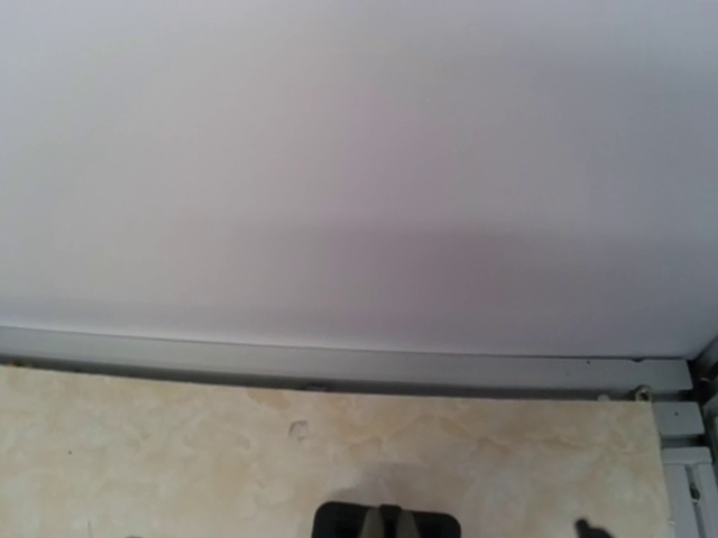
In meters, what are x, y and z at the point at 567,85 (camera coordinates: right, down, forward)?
(0.075, -0.065, 0.189)

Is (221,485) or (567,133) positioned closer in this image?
(567,133)

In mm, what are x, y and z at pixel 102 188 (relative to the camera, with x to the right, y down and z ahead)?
(-112, -36, 242)

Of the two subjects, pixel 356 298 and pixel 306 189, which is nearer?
pixel 306 189

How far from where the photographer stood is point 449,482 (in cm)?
27.7

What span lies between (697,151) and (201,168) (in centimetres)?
20.2

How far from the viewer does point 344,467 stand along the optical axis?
0.282m

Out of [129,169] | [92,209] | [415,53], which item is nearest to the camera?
[415,53]

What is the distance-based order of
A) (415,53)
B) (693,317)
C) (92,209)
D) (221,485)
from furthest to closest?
(693,317) > (221,485) > (92,209) > (415,53)

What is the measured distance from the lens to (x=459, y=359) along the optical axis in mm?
337

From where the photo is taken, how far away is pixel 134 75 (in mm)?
195

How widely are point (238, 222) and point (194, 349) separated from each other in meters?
0.114

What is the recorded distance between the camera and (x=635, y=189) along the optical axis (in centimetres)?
22.6

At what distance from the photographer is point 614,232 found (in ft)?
0.810

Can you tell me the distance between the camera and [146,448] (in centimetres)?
28.6

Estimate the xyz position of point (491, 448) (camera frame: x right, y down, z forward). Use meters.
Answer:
(0.072, 0.094, 0.288)

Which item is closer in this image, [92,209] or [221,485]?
[92,209]

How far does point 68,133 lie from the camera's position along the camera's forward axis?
217mm

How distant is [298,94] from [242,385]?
0.618ft

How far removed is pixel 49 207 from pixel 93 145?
0.053 m

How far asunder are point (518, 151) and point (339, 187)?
0.074 m

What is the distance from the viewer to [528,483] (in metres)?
0.276

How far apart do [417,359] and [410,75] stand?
19.0 centimetres
